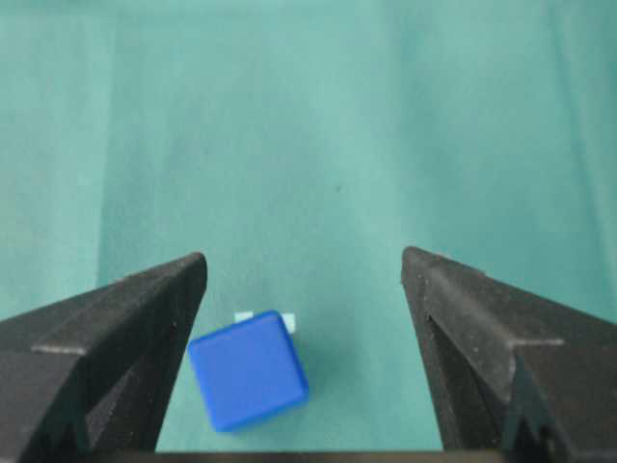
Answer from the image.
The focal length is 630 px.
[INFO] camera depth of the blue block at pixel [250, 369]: 24.7 centimeters
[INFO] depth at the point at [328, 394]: 28.9 centimeters
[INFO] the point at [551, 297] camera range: 30.3 centimeters
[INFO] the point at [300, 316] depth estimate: 29.9 centimeters
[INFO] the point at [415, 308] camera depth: 14.8 centimeters
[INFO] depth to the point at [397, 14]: 34.3 centimeters
